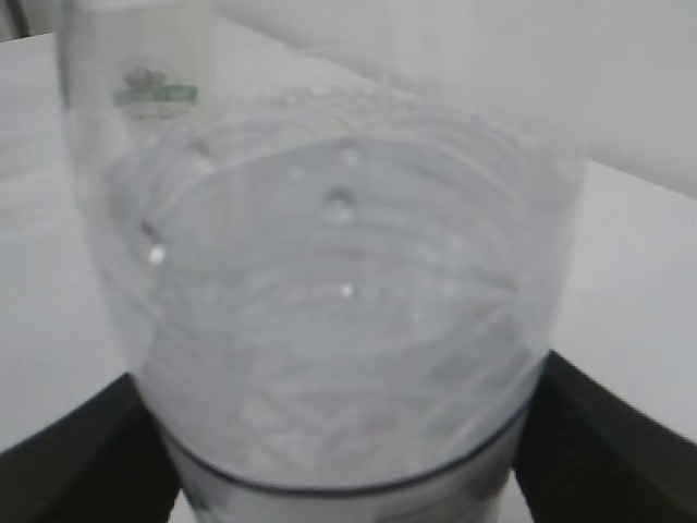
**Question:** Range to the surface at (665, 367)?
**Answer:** 0.226 metres.

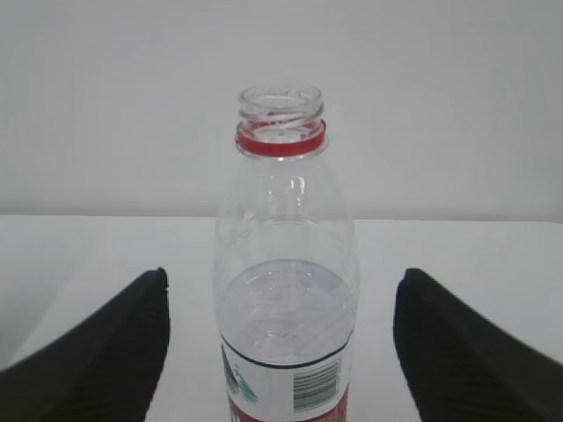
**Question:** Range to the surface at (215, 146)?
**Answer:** 0.446 metres.

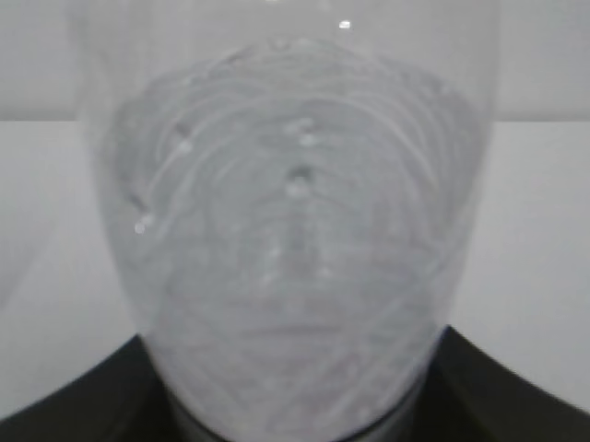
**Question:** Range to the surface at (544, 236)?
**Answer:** 0.291 metres.

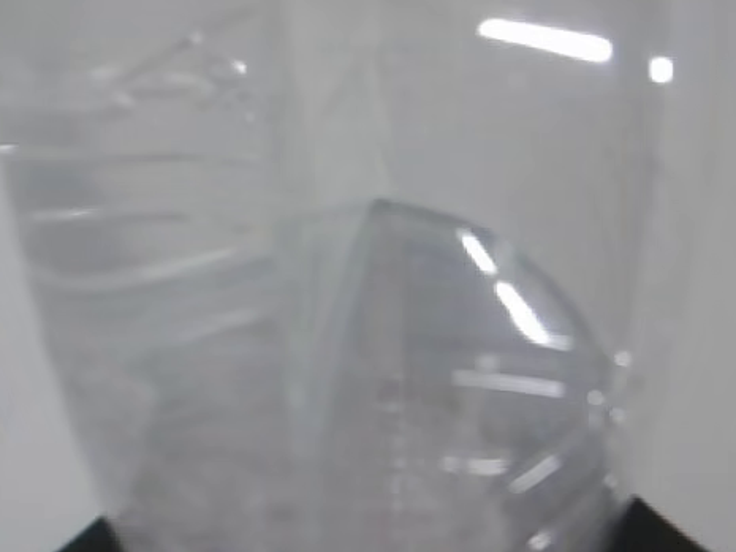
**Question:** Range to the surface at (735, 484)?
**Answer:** 0.311 metres.

